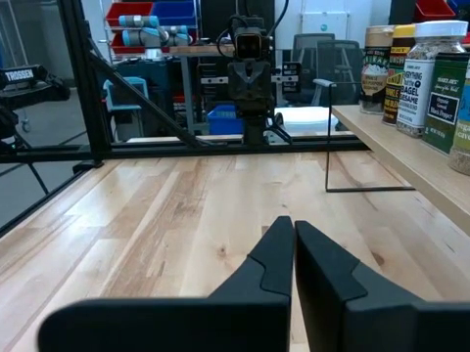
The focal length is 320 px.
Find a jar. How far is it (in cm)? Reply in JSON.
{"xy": [440, 34], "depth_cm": 28.7}
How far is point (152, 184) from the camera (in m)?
0.60
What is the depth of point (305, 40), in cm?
362.9
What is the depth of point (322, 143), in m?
0.77
